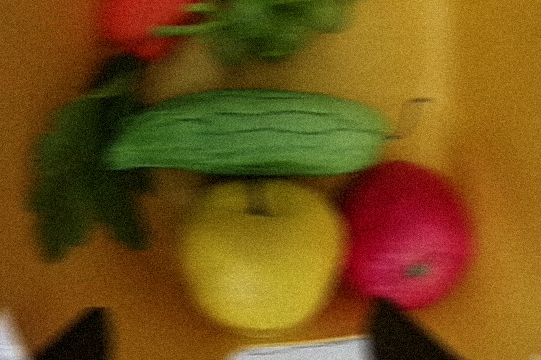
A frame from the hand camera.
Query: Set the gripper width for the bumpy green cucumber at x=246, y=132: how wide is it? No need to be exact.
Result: It measures about 0.04 m.
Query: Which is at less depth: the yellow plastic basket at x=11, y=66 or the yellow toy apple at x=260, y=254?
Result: It looks like the yellow plastic basket is nearer.
